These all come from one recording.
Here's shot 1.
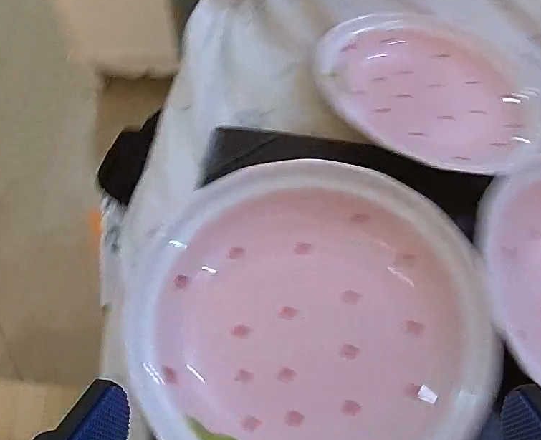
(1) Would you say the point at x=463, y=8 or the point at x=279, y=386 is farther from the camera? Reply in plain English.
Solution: Ranking the point at x=463, y=8 and the point at x=279, y=386 by depth, the farther comes out as the point at x=463, y=8.
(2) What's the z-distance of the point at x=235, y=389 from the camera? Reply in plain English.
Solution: The z-distance from the camera to the point at x=235, y=389 is 21.2cm.
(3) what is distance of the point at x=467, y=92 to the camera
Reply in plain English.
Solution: The image puts the point at x=467, y=92 at a depth of 33.9cm.
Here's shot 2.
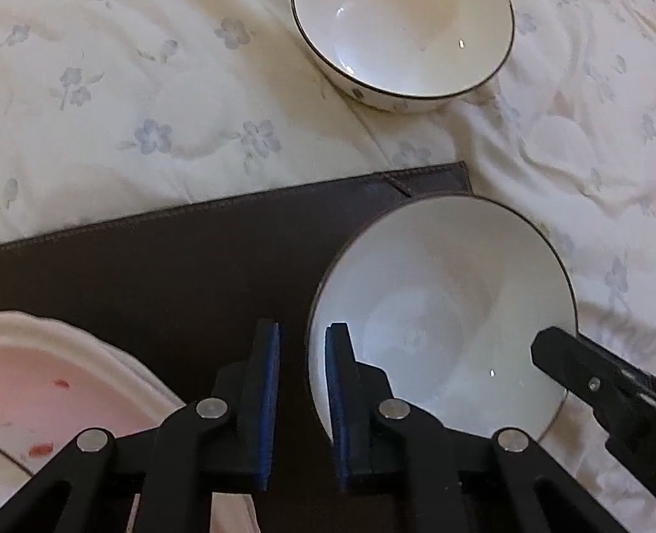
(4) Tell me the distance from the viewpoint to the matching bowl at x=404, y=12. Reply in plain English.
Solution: The estimated depth of the matching bowl at x=404, y=12 from the camera is 19.5cm.
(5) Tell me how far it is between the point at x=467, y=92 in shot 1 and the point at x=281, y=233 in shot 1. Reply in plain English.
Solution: Measured in 3D, the distance from the point at x=467, y=92 in shot 1 to the point at x=281, y=233 in shot 1 is 21.8cm.
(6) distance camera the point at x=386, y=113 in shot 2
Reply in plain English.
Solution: The distance from the camera to the point at x=386, y=113 in shot 2 is 19.1cm.
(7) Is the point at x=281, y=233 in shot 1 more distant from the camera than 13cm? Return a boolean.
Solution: true
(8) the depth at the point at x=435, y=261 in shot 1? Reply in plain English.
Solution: The point at x=435, y=261 in shot 1 sits 23.8cm from the camera.
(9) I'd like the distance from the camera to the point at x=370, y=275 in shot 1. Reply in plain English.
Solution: The estimated depth of the point at x=370, y=275 in shot 1 from the camera is 24.4cm.
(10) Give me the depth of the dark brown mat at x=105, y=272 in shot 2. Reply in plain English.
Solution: The camera is separated from the dark brown mat at x=105, y=272 in shot 2 by 16.3cm.
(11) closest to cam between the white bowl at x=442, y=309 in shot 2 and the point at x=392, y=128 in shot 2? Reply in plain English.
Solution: From the camera's viewpoint, the closer of the white bowl at x=442, y=309 in shot 2 and the point at x=392, y=128 in shot 2 is the white bowl at x=442, y=309 in shot 2.
